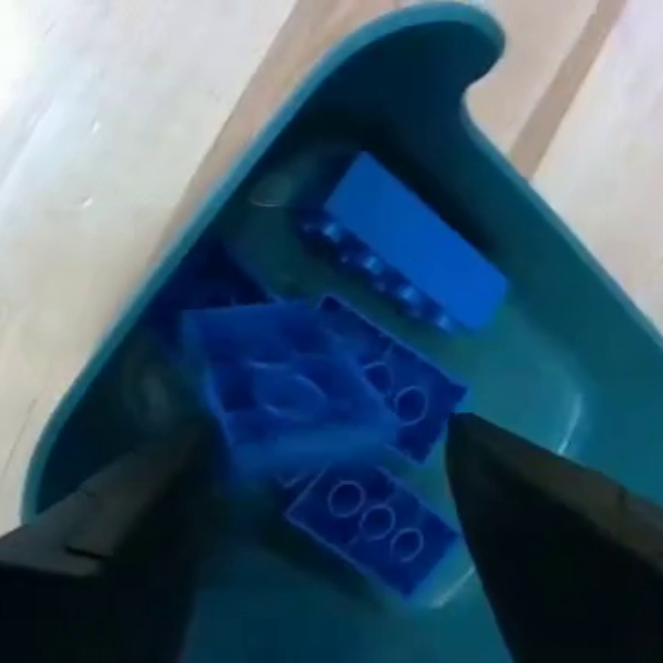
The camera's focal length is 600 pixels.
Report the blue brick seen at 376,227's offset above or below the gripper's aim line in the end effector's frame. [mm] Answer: up: 28
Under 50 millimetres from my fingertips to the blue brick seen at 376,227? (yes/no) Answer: no
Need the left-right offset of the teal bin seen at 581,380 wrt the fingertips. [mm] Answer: right: 109
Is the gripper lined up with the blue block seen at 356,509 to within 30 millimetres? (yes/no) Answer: no
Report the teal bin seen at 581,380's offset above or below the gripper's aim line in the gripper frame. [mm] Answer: down: 38
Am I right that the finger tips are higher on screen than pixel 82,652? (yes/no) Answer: yes
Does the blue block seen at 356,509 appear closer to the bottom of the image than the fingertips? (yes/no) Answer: yes
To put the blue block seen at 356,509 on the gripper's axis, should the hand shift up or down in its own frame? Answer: down
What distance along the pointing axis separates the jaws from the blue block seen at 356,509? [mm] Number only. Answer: 67
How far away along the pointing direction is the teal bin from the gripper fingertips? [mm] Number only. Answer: 112
